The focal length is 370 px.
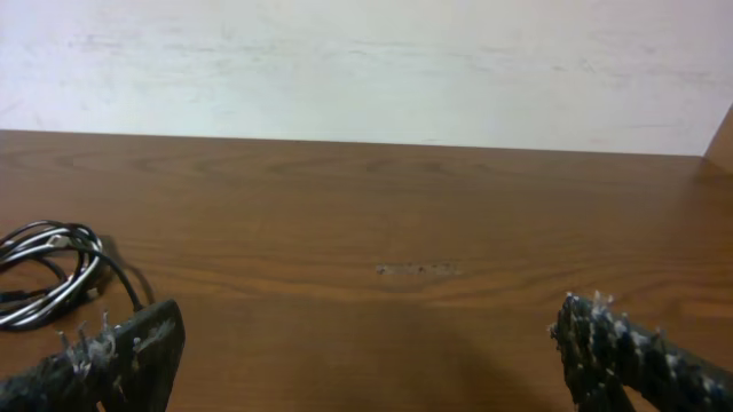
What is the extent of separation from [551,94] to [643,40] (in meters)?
0.134

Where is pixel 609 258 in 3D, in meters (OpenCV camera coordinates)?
(0.256, 0.056, 0.382)

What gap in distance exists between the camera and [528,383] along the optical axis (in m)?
0.262

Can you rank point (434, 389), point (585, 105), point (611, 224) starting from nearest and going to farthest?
point (434, 389), point (611, 224), point (585, 105)

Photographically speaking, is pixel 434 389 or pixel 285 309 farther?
pixel 285 309

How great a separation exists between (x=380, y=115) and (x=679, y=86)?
0.449 meters

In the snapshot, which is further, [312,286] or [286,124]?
[286,124]

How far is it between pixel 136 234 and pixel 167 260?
6.6cm

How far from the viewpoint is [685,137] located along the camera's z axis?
59.2 cm

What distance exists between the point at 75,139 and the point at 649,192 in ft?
2.844

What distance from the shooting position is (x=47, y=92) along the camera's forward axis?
0.581m

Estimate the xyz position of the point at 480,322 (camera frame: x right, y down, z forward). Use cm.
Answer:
(9.8, 9.8, 30.8)

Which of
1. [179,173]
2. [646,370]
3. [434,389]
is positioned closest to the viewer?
[646,370]

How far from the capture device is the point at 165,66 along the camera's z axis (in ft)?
1.824

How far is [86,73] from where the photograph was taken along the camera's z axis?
0.564m

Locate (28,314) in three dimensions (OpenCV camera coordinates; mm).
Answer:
(-258, 85, 284)

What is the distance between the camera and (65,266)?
1.153ft

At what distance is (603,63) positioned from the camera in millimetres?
537

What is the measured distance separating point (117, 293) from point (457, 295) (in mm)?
301

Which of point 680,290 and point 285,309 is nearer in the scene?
point 285,309

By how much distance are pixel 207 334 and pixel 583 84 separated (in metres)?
0.595

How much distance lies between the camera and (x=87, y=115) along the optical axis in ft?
1.967

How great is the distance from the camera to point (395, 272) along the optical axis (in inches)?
13.99
